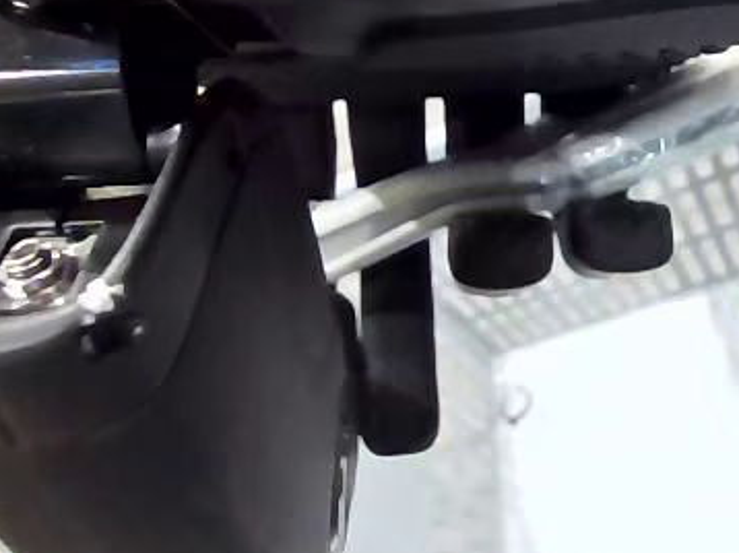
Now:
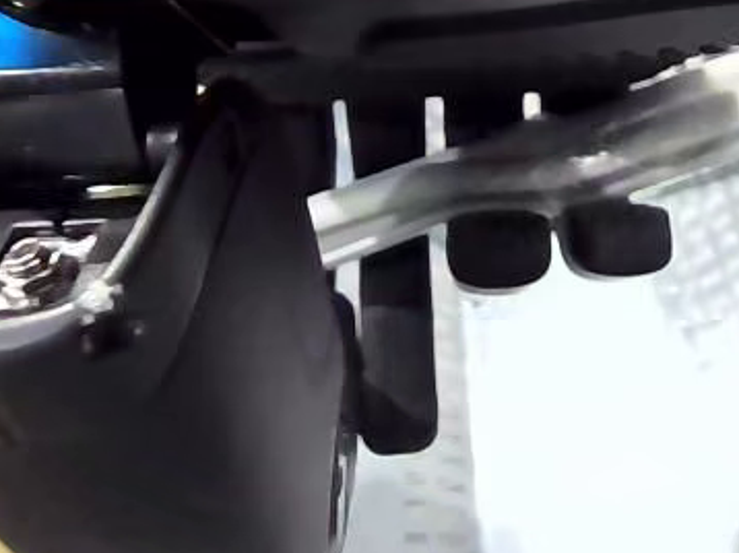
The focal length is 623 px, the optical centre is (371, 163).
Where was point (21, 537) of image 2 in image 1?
on the gripper
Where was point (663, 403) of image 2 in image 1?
out of view
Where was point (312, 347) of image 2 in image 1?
on the gripper
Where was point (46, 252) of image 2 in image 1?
on the gripper
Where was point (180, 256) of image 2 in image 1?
on the gripper
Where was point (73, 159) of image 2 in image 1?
on the gripper
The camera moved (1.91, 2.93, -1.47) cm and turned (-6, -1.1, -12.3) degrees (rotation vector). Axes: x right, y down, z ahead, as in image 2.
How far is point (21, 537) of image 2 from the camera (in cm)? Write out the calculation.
Match in image 1: it moves with the camera, so can't triangulate
Depth ≈ 5.7 cm
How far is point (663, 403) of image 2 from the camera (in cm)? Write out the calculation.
Match in image 1: out of view, so can't triangulate
Depth ≈ 31.8 cm
